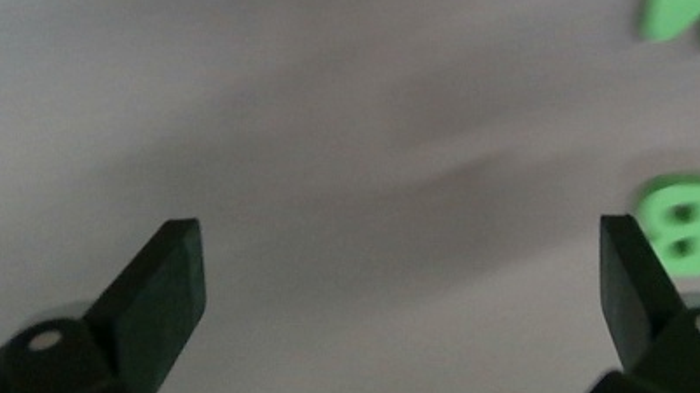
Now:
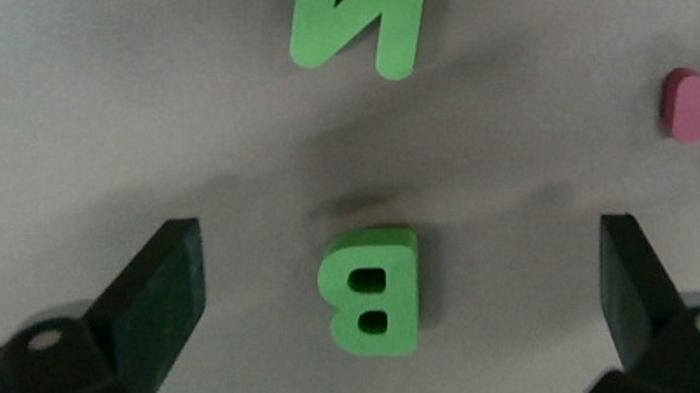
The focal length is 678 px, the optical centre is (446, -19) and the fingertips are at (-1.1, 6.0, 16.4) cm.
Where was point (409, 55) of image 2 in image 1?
out of view
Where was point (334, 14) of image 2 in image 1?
out of view
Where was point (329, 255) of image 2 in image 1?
[654, 192]
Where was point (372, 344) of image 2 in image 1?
[680, 265]
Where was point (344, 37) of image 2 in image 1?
[690, 17]
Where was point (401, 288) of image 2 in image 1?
out of view
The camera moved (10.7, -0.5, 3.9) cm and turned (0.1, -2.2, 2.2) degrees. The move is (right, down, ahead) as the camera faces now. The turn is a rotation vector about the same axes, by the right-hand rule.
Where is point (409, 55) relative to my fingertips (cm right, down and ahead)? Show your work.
In image 1: out of view, so can't triangulate
Depth ≈ 15.9 cm
Right of the camera = (x - centre x) × depth / focal length = (409 - 446) × 15.9 / 678 = -0.9 cm
Down from the camera = (y - centre y) × depth / focal length = (55 - (-19)) × 15.9 / 678 = 1.7 cm
From the fingertips = (right, down, depth) - fingertips = (-0.9, 1.7, 15.9) - (-1.1, 6.0, 16.4) = (0.2, -4.3, -0.5) cm
Would the fingertips close on that exact spot? no
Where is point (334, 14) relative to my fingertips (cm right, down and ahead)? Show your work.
In image 1: out of view, so can't triangulate
Depth ≈ 15.8 cm
Right of the camera = (x - centre x) × depth / focal length = (334 - 446) × 15.8 / 678 = -2.6 cm
Down from the camera = (y - centre y) × depth / focal length = (14 - (-19)) × 15.8 / 678 = 0.8 cm
From the fingertips = (right, down, depth) - fingertips = (-2.6, 0.8, 15.8) - (-1.1, 6.0, 16.4) = (-1.5, -5.2, -0.6) cm
Would the fingertips close on that exact spot? no
